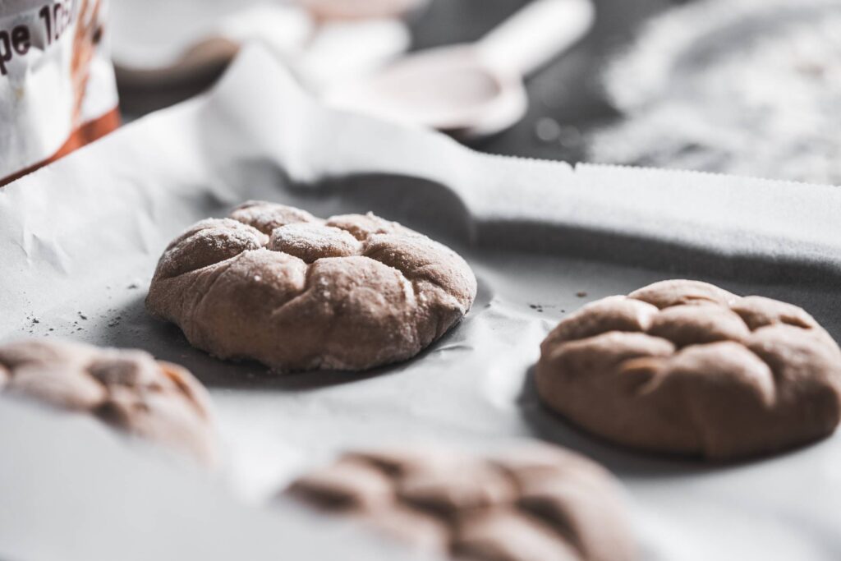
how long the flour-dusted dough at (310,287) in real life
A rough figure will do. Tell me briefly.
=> Roughly 10 cm at its longest.
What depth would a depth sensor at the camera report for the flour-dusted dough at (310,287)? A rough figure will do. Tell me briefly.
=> Estimated at 42 cm.
